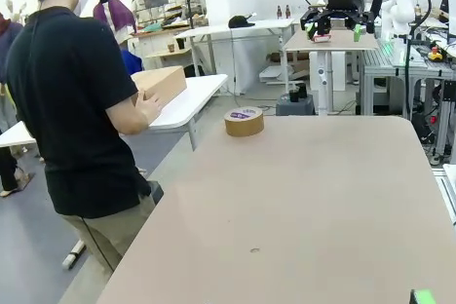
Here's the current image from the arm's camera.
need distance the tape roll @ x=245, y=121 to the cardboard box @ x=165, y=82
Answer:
22.3 in
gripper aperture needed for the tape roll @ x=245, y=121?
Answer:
4.2 in
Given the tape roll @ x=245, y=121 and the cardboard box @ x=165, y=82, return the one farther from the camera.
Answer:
the cardboard box
